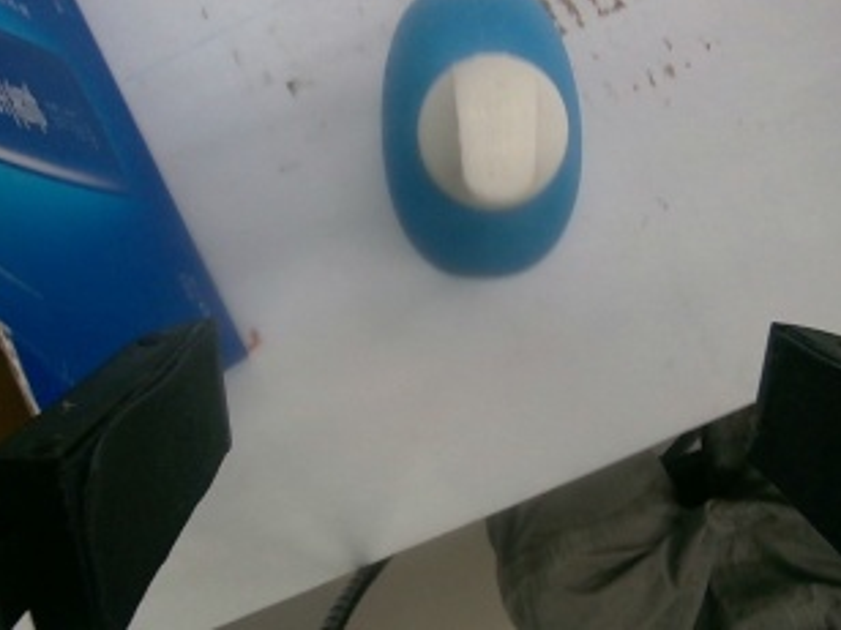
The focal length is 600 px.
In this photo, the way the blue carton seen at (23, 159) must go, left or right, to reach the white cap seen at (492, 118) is right.
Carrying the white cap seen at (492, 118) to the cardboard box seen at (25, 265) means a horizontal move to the left in the frame.
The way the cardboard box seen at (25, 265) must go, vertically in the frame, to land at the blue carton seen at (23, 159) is up.
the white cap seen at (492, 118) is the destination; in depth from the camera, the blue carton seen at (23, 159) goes closer
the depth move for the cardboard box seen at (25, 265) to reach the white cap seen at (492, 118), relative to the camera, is closer
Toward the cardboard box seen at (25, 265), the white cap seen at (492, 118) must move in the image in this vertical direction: down.
